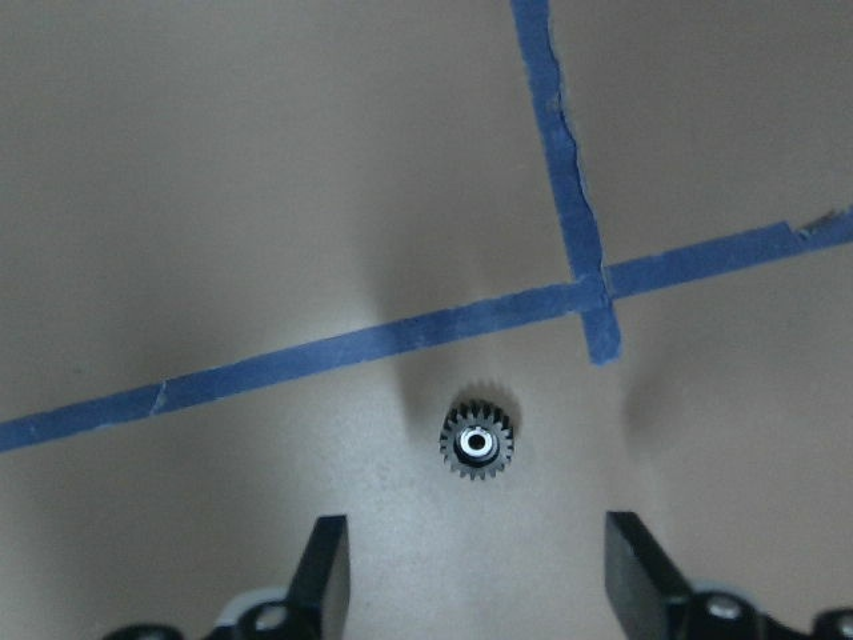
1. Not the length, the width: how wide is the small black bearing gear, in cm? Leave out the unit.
2.2
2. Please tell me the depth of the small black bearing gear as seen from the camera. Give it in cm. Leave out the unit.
18.8
